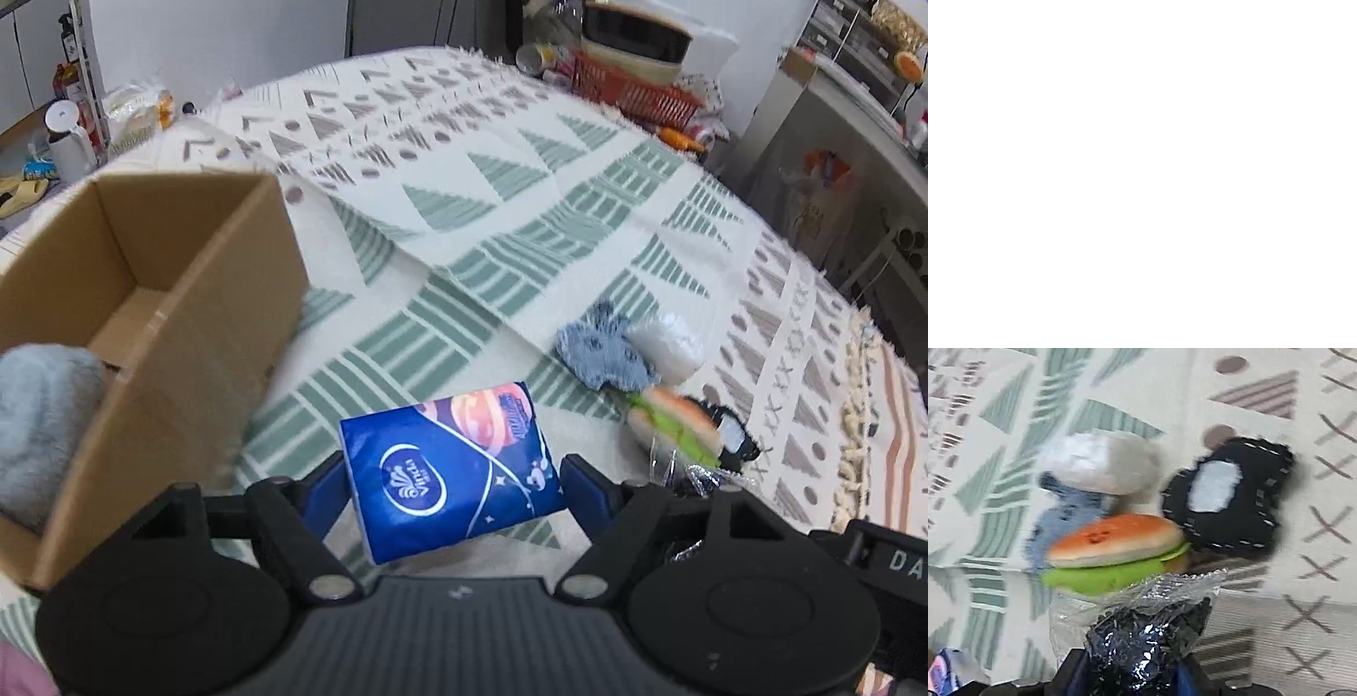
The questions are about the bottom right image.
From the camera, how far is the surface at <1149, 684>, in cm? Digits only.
12.4
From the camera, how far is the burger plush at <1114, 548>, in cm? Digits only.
19.7
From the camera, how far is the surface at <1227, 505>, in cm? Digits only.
19.8
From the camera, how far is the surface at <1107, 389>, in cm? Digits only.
30.7
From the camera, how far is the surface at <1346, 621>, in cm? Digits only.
16.2
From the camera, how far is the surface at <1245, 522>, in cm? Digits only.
19.5
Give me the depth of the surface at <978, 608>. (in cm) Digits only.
32.4
